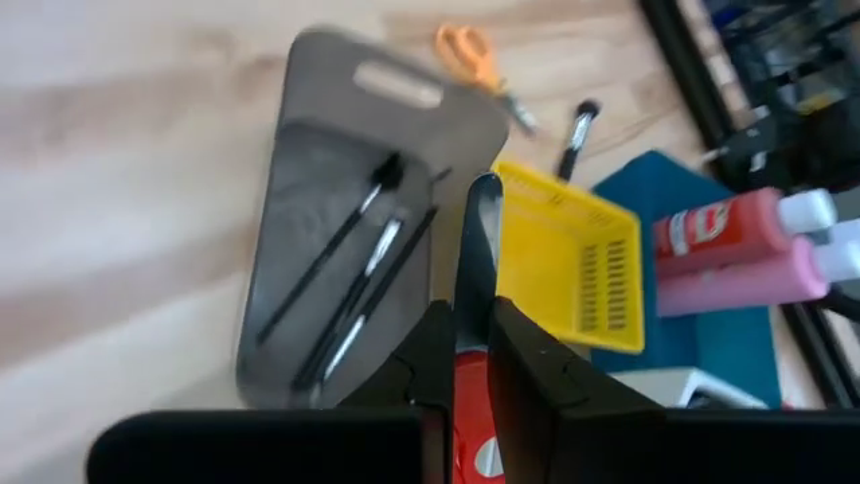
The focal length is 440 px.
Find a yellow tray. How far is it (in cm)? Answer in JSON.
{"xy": [571, 253], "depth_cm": 39.2}
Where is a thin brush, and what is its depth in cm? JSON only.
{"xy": [386, 176], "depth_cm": 31.2}
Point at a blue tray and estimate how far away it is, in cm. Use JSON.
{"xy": [718, 342], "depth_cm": 45.2}
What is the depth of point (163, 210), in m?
0.239
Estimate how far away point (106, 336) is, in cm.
21.4
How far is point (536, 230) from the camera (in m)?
0.375
